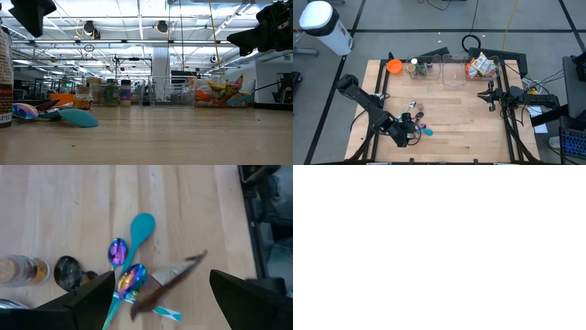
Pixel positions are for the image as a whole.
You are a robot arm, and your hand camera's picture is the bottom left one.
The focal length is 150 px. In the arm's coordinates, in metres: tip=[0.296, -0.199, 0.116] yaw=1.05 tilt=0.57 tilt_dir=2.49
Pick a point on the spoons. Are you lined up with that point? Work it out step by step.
Spoons: at (126, 272)
Going straight down, the gripper lands at: (148, 278)
Offset right in the picture: about -0.033 m
Offset up in the picture: about 0.008 m
Picture right, in the arm's axes = (cos(yaw), sin(yaw)) = (cos(1.05), sin(1.05)) = (0.498, 0.867)
Picture up, in the arm's axes = (-sin(yaw), cos(yaw)) = (-0.867, 0.498)
Move = offset right * picture right + offset up * picture up = -0.033 * (0.498, 0.867) + 0.008 * (-0.867, 0.498) = (-0.023, -0.025) m
Target = tip + move = (0.296, -0.199) + (-0.023, -0.025) = (0.273, -0.224) m
Distance to move = sqrt((-0.023)^2 + (-0.025)^2) = 0.034 m
Lined up (within 0.02 m)? 0.034 >= 0.02, so no
